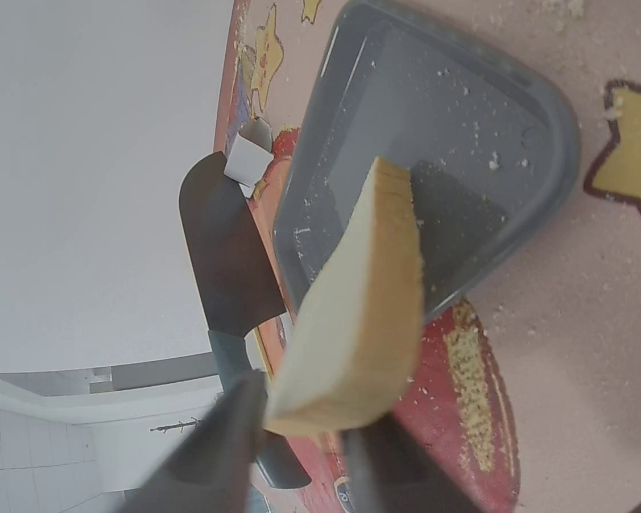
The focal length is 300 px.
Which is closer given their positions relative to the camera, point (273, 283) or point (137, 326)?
point (273, 283)

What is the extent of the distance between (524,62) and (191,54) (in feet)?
1.410

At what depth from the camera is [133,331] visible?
1.032 metres

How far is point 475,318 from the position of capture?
3.22 inches

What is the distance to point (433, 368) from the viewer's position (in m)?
0.099

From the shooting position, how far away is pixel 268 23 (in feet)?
0.621

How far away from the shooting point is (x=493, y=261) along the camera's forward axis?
66 millimetres

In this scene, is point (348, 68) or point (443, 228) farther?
point (348, 68)

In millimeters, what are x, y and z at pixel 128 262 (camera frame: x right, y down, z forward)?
(-495, 25, 675)

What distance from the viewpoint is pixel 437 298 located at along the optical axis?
86 mm

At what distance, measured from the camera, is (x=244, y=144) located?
0.207 metres

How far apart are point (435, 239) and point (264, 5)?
246 mm

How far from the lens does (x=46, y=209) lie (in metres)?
0.443

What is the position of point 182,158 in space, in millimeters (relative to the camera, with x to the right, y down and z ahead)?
(-250, -175, 482)

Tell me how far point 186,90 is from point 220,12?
0.427 ft

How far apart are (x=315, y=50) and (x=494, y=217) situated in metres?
0.130

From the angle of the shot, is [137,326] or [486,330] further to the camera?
[137,326]

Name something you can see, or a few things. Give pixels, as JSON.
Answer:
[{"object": "slice", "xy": [358, 322]}]
